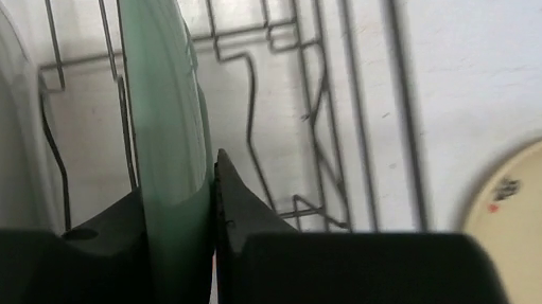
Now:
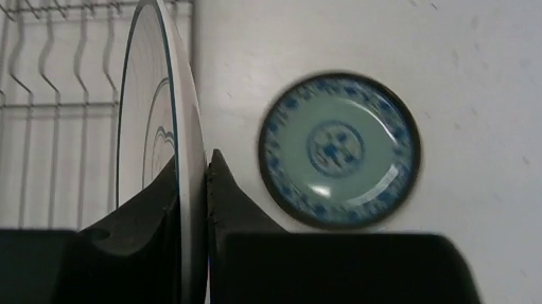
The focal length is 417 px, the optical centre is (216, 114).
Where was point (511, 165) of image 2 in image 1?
out of view
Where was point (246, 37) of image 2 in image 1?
[417, 65]
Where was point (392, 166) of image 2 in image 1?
out of view
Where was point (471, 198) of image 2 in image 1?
out of view
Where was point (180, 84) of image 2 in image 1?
moved
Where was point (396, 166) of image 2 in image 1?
out of view
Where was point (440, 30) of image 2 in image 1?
out of view
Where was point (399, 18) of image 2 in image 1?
out of view
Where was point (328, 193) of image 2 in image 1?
out of view
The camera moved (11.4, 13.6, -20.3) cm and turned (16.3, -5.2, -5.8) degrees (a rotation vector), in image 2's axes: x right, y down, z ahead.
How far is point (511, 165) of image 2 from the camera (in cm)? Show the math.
Same point in image 1: out of view, so can't triangulate
Depth by eye ≈ 38.7 cm
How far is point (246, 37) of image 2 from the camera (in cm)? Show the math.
Same point in image 1: (417, 65)
Lens distortion: small
With the camera's turn undone = (417, 65) rotated by (-16.3, 5.2, 5.8) degrees = (467, 209)
Disparity in x = 467 − 246 = 221 px
Pixels from centre = 467 − 216 = 251 px
Depth = (focal length × move right − pixels from centre × move ahead) ÷ disparity = (417 × 11.4 − 251 × (-20.3)) ÷ 221 = (4753.8 − (-5095.3)) ÷ 221 = 9849.1 ÷ 221 = 44.6 cm
